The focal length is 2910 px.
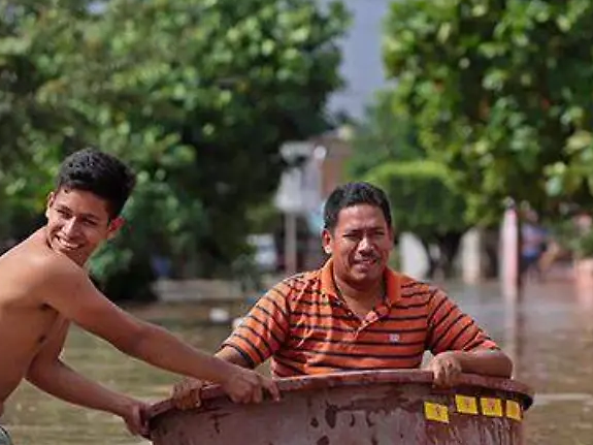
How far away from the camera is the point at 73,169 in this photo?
988cm

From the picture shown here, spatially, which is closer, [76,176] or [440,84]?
[76,176]

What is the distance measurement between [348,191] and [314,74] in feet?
148

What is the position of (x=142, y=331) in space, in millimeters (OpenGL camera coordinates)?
(-525, -373, -9923)

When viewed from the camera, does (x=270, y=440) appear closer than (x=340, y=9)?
Yes

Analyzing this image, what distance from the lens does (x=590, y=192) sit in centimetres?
3888

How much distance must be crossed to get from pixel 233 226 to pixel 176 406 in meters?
43.1

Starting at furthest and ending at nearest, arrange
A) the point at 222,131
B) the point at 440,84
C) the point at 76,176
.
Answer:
the point at 222,131, the point at 440,84, the point at 76,176

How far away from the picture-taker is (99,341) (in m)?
31.7

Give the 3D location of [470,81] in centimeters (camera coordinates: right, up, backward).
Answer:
(234, 190, -3915)

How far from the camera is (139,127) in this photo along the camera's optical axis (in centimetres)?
5008

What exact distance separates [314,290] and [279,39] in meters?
44.5

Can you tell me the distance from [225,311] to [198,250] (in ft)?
31.5

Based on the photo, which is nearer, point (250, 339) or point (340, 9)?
point (250, 339)

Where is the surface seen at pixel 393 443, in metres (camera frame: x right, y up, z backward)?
(0.34, -0.78, -10.25)

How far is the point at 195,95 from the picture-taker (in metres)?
52.2

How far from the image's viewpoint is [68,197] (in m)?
9.93

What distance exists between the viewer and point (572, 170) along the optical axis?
1487 inches

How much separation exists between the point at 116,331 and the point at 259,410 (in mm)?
632

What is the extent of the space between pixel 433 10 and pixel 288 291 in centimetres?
2807

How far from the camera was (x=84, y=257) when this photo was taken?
10121 millimetres

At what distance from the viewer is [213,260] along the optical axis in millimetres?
59191

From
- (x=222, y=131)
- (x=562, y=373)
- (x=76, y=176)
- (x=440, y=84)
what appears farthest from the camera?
(x=222, y=131)
